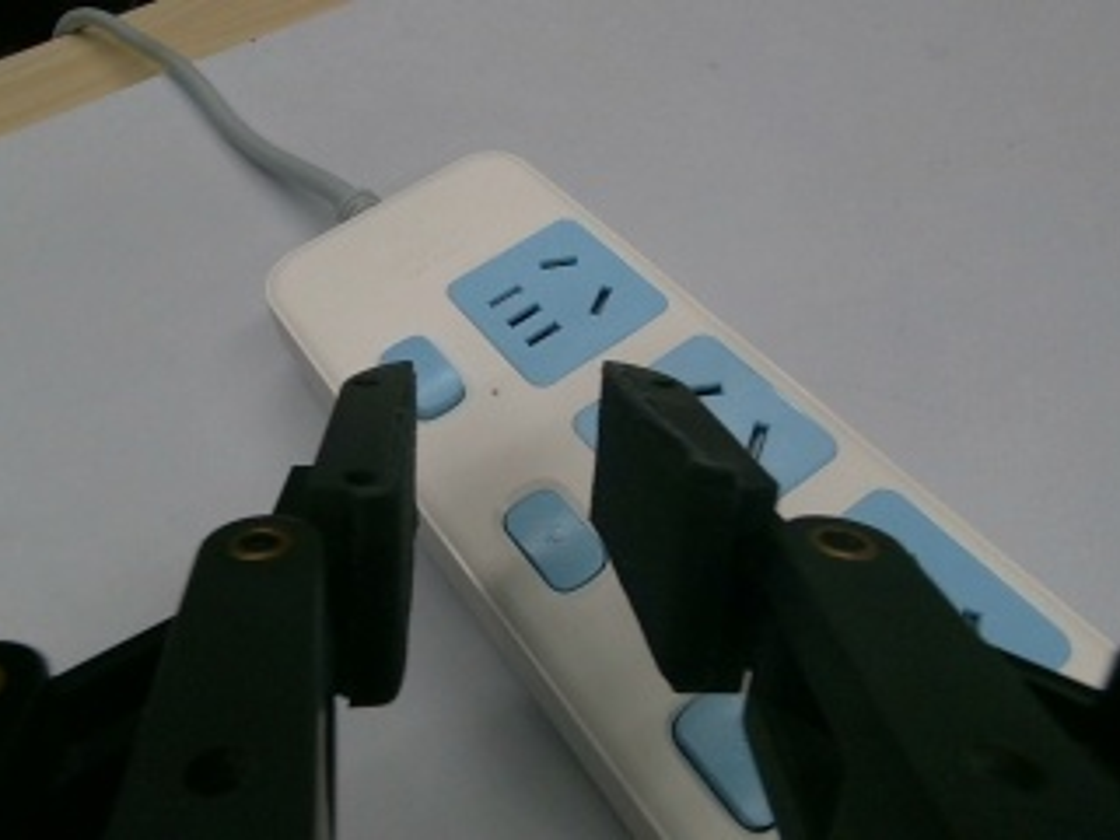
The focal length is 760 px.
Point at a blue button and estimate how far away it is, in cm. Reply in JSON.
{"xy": [554, 533], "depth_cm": 12.7}
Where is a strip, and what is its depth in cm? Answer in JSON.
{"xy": [554, 316], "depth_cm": 15.2}
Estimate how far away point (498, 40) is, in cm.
25.3
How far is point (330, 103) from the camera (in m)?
0.246
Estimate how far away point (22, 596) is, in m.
0.165
